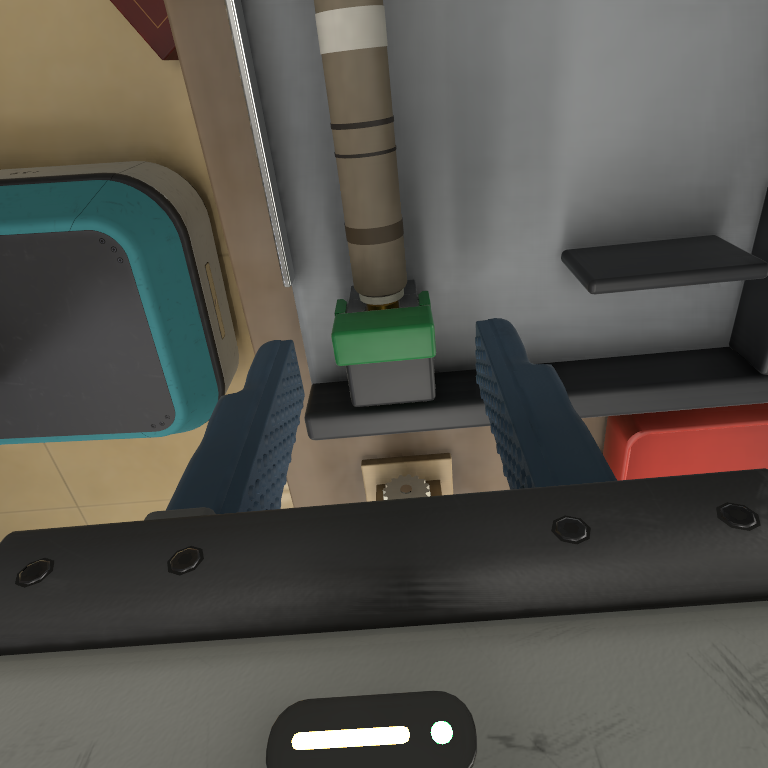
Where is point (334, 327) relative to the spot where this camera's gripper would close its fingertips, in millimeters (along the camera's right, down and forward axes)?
(-16, -10, 7)

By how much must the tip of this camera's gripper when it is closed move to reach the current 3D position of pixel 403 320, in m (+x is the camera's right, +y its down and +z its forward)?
(0.005, -0.012, 0.006)

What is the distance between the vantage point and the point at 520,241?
0.640 feet

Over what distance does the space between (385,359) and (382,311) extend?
0.67 inches

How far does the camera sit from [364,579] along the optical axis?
0.07 meters

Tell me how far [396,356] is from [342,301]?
32 mm

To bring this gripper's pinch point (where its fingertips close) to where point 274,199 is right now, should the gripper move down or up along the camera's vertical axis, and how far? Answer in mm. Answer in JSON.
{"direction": "up", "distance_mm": 53}

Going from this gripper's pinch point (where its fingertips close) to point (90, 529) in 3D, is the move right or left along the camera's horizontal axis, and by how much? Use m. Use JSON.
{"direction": "left", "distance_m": 0.044}

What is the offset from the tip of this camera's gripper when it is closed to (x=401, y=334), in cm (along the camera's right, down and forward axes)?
(0.4, -0.8, 0.3)

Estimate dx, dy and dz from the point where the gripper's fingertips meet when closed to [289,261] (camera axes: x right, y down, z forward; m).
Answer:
(-0.034, -0.036, 0.030)

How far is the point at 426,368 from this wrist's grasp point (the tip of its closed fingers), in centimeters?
3.6

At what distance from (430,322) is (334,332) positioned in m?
0.03

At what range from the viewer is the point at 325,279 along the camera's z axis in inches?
7.97

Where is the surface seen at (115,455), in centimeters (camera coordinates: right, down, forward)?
(-63.8, 17.0, 129.2)

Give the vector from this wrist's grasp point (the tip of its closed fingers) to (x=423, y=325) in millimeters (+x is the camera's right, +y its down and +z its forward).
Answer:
(11, -10, 2)

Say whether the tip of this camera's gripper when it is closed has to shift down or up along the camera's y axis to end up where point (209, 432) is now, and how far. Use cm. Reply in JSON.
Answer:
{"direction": "down", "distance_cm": 1.8}

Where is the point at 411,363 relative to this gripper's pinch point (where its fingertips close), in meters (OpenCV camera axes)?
(0.009, 0.000, 0.032)

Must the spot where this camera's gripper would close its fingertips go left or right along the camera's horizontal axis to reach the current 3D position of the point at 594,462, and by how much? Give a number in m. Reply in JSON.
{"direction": "right", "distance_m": 0.037}

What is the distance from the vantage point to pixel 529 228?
0.19 meters

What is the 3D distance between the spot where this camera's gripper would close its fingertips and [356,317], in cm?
2.0
